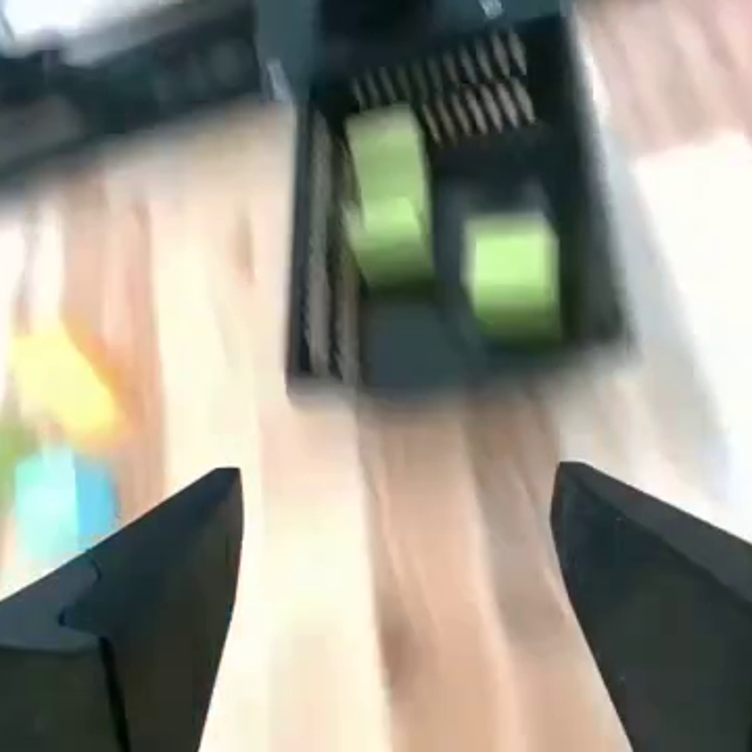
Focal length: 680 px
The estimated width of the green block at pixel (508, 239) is 3.2 cm.
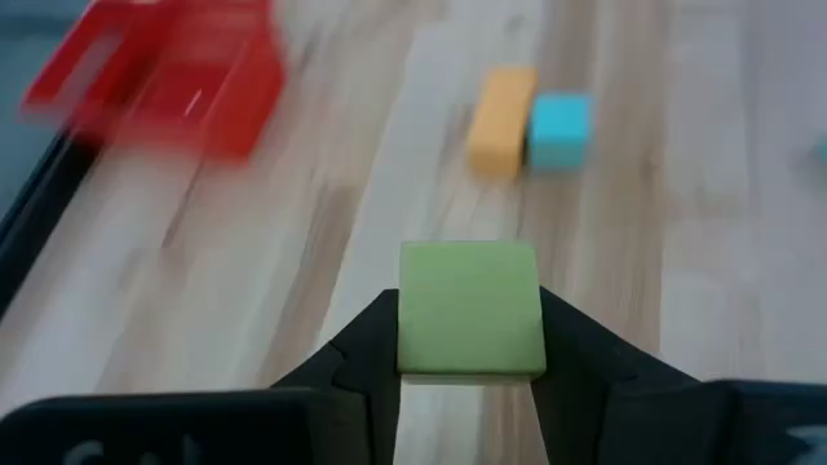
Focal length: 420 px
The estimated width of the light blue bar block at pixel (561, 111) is 3.2 cm.
